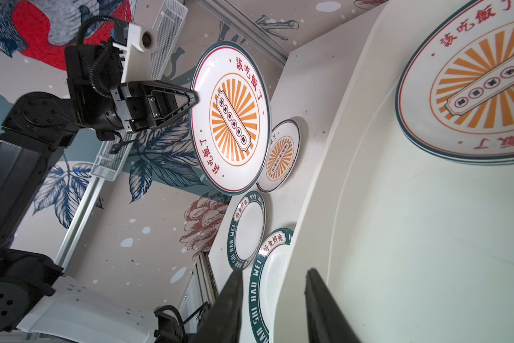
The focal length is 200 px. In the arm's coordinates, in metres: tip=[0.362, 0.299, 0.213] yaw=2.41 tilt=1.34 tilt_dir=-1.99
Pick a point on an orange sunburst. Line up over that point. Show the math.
Orange sunburst: at (232, 118)
Where the gripper would land: (439, 311)
Error right in the picture: about -0.077 m
Error up in the picture: about 0.189 m
Picture right, in the arm's axes = (cos(yaw), sin(yaw)) = (cos(2.41), sin(2.41)) = (-0.744, 0.668)
Picture up, in the arm's axes = (-sin(yaw), cos(yaw)) = (-0.668, -0.744)
Move = error right * picture right + error up * picture up = -0.077 * (-0.744, 0.668) + 0.189 * (-0.668, -0.744) = (-0.069, -0.192) m
New position = tip + move = (0.362, 0.299) + (-0.069, -0.192) = (0.293, 0.107) m
Distance to move = sqrt((-0.069)^2 + (-0.192)^2) = 0.204 m
Lined up already (within 0.02 m)? 0.204 >= 0.02, so no
